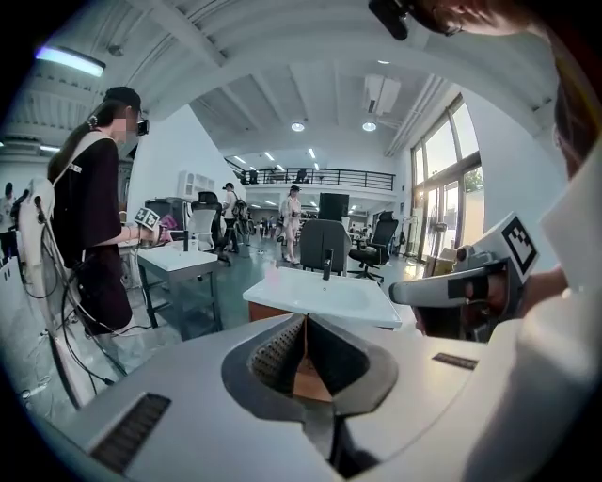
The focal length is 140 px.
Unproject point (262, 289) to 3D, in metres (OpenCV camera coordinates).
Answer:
(-0.175, 0.198, 0.614)

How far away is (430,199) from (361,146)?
352.3cm

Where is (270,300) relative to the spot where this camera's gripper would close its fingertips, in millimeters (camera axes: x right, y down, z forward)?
(-130, 160, 414)

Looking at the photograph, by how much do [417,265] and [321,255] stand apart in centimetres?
374.5

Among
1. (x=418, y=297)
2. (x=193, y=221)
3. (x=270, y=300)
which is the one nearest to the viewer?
(x=418, y=297)

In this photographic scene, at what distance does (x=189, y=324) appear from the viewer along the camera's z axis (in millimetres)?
950

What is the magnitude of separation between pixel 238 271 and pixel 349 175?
18.647 feet

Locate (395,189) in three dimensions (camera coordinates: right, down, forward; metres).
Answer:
(3.935, -2.358, 5.131)

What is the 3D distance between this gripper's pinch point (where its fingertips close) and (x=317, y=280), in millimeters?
702

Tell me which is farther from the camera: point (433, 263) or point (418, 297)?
point (433, 263)

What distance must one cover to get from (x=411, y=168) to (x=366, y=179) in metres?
1.85

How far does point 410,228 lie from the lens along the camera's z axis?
4279mm

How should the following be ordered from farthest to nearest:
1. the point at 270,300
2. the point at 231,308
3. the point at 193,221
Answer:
the point at 193,221 > the point at 231,308 > the point at 270,300

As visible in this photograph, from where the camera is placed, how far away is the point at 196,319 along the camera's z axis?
103.2cm

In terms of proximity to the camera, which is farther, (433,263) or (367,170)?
(367,170)

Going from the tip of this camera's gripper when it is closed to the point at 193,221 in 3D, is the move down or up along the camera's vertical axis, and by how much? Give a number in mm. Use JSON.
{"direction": "up", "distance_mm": 408}

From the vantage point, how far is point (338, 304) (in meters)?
0.54

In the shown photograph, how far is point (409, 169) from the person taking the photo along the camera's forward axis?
4.20m

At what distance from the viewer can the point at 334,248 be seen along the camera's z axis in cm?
114.9

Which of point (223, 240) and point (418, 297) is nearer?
point (418, 297)

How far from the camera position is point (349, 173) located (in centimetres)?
550.4

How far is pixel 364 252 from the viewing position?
1994mm

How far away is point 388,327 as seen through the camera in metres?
0.42

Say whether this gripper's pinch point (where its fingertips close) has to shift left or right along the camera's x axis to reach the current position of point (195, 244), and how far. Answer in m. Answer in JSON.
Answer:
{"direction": "left", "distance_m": 0.873}

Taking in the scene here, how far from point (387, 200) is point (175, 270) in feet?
21.68

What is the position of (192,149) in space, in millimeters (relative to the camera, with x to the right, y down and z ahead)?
(-2762, -2440, 2655)

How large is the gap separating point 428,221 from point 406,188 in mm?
1660
